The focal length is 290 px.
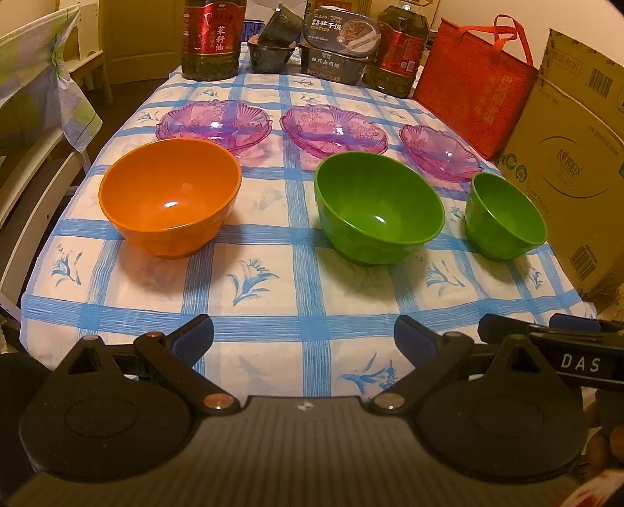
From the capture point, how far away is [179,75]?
24.92 inches

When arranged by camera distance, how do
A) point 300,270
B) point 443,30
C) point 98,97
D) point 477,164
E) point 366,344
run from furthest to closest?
point 98,97 > point 443,30 > point 477,164 > point 300,270 > point 366,344

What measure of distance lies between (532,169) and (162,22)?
2.187 metres

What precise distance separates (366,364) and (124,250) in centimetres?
28.4

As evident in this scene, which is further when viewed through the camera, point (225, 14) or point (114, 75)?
point (114, 75)

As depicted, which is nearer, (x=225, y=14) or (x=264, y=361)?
(x=264, y=361)

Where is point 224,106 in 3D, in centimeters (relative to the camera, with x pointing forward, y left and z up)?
(46.6, 14.4, 25.3)

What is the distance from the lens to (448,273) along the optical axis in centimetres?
33.8

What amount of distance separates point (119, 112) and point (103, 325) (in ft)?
5.583

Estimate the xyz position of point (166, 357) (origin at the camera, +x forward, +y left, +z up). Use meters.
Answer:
(0.077, 0.042, -0.033)

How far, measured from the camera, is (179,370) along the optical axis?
0.071 m

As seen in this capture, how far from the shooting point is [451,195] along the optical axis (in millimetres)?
456

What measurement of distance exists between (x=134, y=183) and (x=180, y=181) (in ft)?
0.187

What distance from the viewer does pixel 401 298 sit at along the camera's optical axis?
309 millimetres

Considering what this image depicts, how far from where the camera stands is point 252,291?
0.285m

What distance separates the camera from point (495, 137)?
56.0 centimetres

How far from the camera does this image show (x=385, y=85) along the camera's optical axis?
28.71 inches

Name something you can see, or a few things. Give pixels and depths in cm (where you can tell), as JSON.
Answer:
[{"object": "blue checked tablecloth", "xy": [272, 296], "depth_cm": 28.6}, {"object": "cardboard box", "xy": [569, 164]}, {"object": "chair", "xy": [42, 97]}, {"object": "red bag", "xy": [473, 90], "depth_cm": 56.5}, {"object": "green bowl", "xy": [379, 206], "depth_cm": 36.4}, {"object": "orange bowl", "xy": [169, 197], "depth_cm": 31.8}]
